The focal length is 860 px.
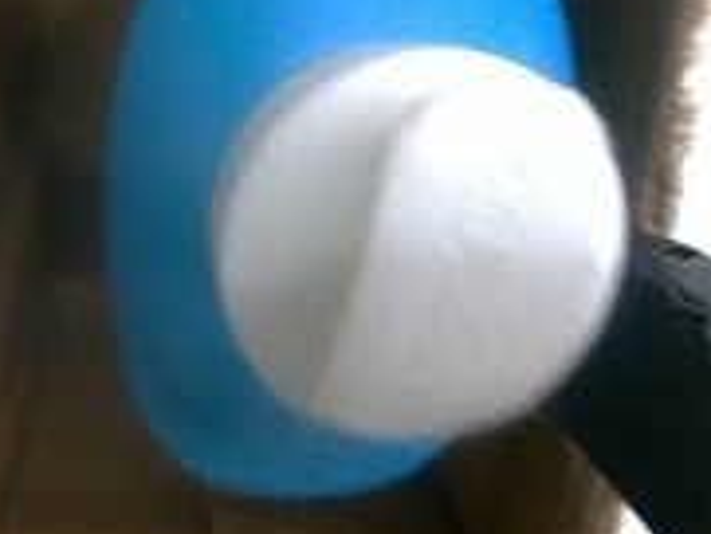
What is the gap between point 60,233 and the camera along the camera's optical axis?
0.847 ft

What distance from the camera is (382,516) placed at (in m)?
0.164

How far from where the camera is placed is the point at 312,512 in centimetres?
16.1

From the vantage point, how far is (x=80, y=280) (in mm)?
262

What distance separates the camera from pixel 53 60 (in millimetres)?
243

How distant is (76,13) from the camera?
0.789 feet

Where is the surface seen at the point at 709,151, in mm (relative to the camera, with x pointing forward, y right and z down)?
(290, 106, -36)

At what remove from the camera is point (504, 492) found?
147 mm

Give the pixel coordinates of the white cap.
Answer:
[422, 237]

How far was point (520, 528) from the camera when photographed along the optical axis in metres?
0.142
